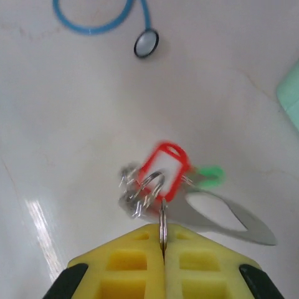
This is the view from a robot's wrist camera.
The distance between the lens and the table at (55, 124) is 34.0 cm.
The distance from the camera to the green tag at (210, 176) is 30.8 cm.
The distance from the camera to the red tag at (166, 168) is 31.1 cm.
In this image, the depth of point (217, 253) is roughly 6.9 cm.
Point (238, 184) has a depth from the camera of 30.3 cm.
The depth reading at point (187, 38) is 38.1 cm.
